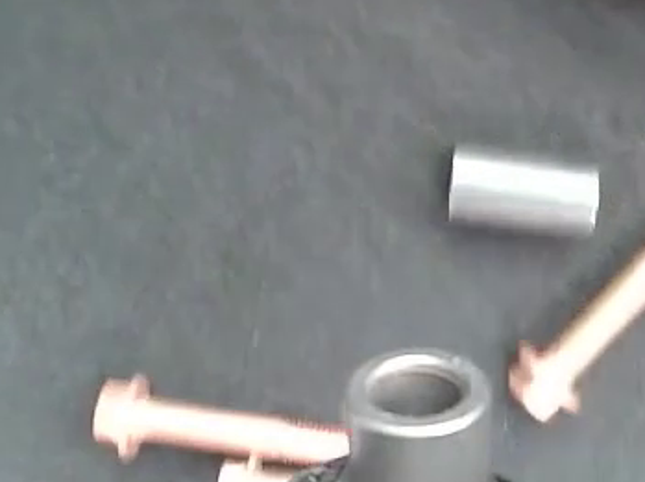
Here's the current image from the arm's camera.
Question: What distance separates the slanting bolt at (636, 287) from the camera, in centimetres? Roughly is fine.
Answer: 21

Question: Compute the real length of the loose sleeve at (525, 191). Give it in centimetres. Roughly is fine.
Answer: 4

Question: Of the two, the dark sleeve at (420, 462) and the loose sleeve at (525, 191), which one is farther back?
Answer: loose sleeve

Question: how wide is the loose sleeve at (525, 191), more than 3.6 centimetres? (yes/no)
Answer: no

